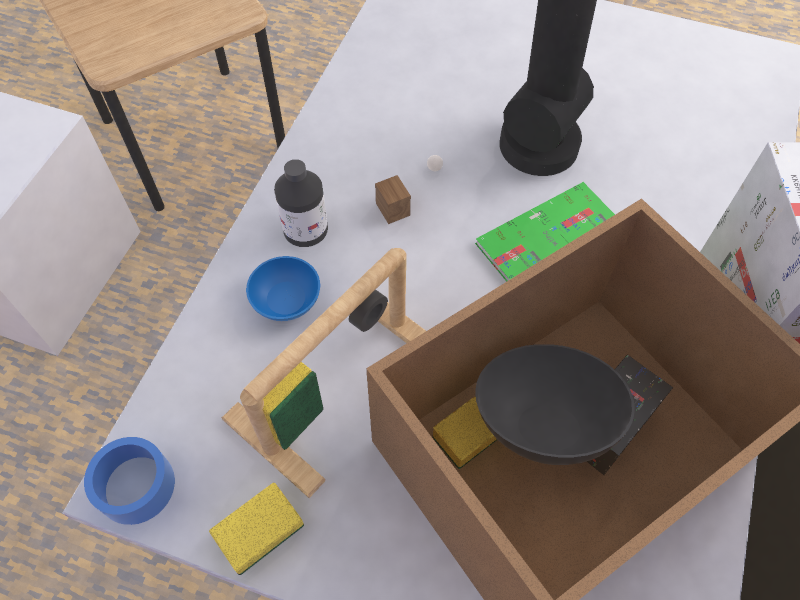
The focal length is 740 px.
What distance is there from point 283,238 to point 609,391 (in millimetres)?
535

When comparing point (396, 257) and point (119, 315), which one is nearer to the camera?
point (396, 257)

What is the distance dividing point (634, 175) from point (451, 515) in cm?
67.9

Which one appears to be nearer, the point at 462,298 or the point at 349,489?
the point at 349,489

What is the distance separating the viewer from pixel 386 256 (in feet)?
2.948

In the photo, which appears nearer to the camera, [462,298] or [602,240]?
[602,240]

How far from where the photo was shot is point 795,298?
78.5cm

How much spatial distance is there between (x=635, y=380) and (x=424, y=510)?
30.9 cm

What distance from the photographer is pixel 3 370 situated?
5.835ft

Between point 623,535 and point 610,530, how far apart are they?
1.6 centimetres

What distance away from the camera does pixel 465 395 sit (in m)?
1.004

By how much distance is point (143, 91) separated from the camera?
2256mm

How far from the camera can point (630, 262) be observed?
967mm

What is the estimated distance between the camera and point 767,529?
4.696 ft

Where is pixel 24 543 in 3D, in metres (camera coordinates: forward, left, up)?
(1.573, 0.794, -0.515)

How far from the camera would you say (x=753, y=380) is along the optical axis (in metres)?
0.877

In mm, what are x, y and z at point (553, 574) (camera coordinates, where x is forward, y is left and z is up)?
(886, -183, -327)
